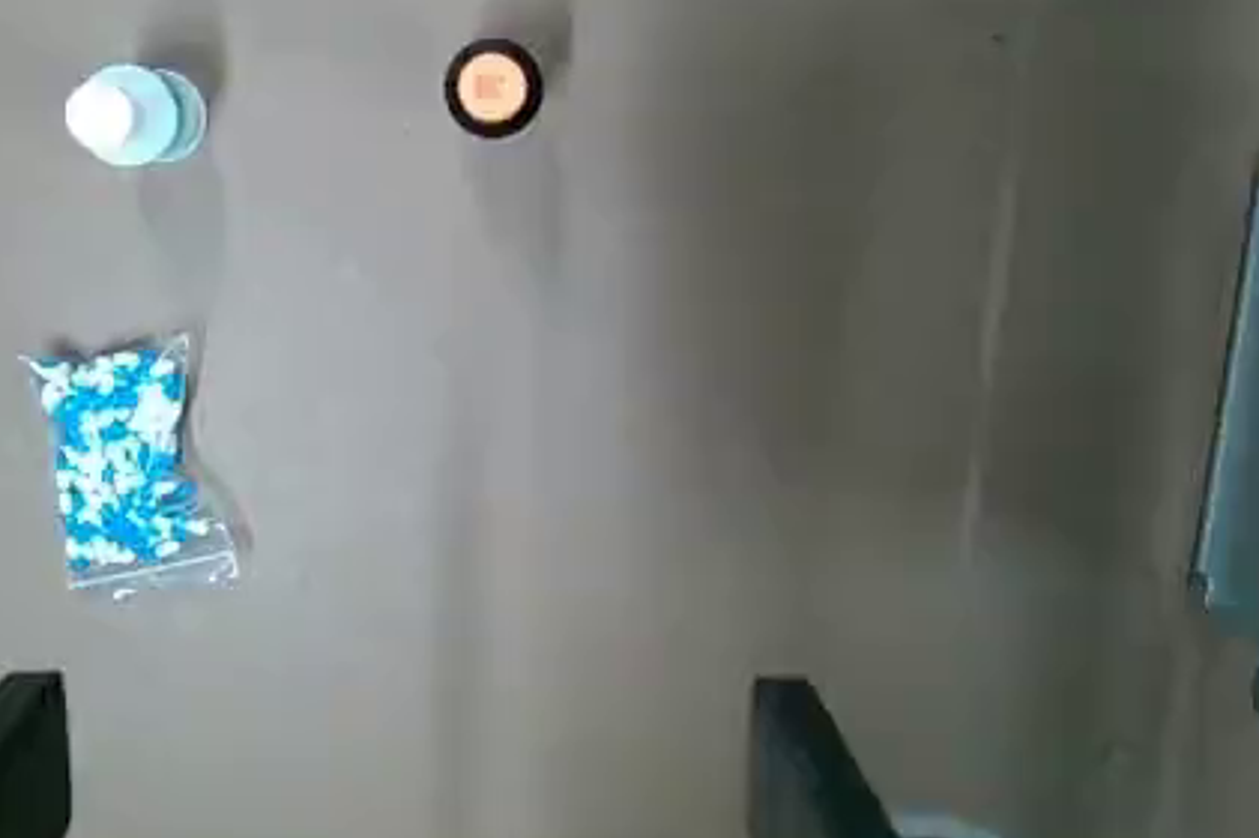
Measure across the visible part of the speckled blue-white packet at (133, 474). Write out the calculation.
Physical size ~ 13.4 cm
Endpoints: (109, 352), (157, 587)
Size in the image = sqrt((157 - 109)**2 + (587 - 352)**2) = 240 px
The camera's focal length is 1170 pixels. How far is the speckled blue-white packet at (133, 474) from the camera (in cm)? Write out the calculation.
Distance = focal length * physical size / size in the image = 1170 * 13.4 / 240 = 65.3 cm
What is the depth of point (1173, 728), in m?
0.637
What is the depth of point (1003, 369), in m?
0.607
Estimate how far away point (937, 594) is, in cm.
62.8
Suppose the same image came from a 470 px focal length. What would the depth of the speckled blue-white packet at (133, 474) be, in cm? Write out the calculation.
Distance = focal length * physical size / size in the image = 470 * 13.4 / 240 = 26.2 cm
